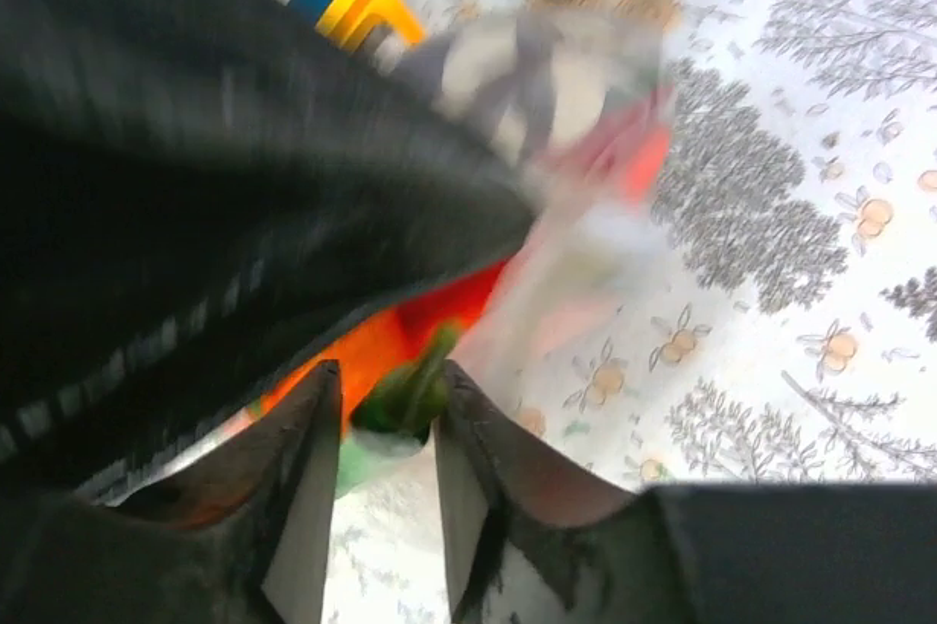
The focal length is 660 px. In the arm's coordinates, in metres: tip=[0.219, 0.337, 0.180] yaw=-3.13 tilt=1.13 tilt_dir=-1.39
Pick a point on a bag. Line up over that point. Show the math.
Bag: pixel (93, 191)
Where the gripper would land: (385, 374)
Gap right in the picture ~ 0.008 m (as if seen from straight overhead; perspective puts the point's pixel left of the landing spot)
Gap up in the picture ~ 0.006 m
Picture right, in the arm's axes = (cos(yaw), sin(yaw)) = (cos(-3.13), sin(-3.13)) = (-1.000, -0.012)
Picture up, in the arm's axes = (-sin(yaw), cos(yaw)) = (0.012, -1.000)
Move = gap right * picture right + gap up * picture up = 0.008 * (-1.000, -0.012) + 0.006 * (0.012, -1.000) = (-0.008, -0.006) m
New position = tip + move = (0.219, 0.337) + (-0.008, -0.006) = (0.211, 0.331) m
Distance to move = sqrt((-0.008)**2 + (-0.006)**2) = 0.010 m
Lined up before the move (within 0.02 m)? 0.010 < 0.02, so yes
